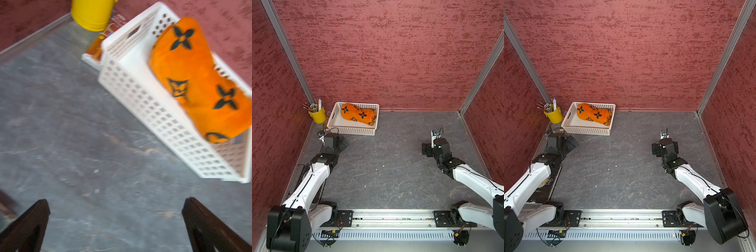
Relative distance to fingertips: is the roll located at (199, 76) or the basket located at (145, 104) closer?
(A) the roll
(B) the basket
B
